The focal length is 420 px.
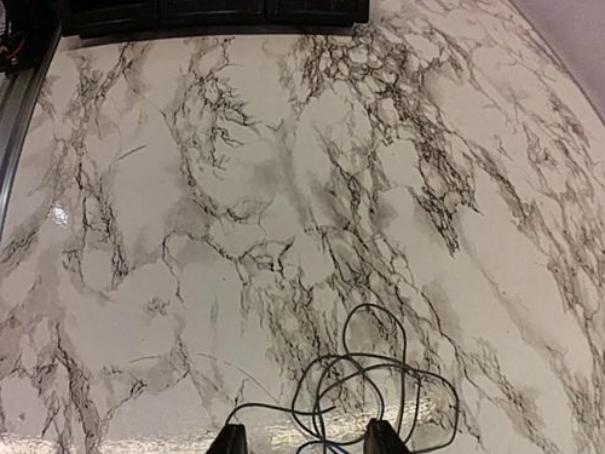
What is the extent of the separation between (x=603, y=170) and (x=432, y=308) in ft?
1.027

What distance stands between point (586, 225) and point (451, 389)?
239 millimetres

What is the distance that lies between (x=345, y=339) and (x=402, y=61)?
33.3cm

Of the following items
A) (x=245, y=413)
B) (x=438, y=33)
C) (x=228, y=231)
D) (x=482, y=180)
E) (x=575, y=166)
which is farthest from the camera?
(x=438, y=33)

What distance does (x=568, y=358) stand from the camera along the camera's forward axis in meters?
0.292

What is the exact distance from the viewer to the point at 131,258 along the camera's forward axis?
0.301 m

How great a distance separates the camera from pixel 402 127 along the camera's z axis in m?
0.397

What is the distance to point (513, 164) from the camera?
39.3 cm

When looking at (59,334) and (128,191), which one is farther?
(128,191)

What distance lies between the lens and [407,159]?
378 mm

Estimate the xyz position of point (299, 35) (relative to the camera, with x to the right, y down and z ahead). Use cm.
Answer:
(-0.4, -22.6, 45.9)

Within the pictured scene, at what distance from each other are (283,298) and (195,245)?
0.079 metres

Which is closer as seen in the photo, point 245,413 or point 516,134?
point 245,413

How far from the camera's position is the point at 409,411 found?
0.868ft

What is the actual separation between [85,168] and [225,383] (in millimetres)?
225

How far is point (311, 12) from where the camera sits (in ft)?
1.424

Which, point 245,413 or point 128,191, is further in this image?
point 128,191

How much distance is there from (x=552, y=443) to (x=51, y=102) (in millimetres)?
566

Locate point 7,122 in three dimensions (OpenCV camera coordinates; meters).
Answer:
(-0.315, -0.112, 0.360)

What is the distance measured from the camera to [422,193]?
35.9cm

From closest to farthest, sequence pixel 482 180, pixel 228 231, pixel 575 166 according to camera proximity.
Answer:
pixel 228 231, pixel 482 180, pixel 575 166

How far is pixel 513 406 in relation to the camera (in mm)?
270

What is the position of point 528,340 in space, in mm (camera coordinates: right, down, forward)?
(184, 93, 298)
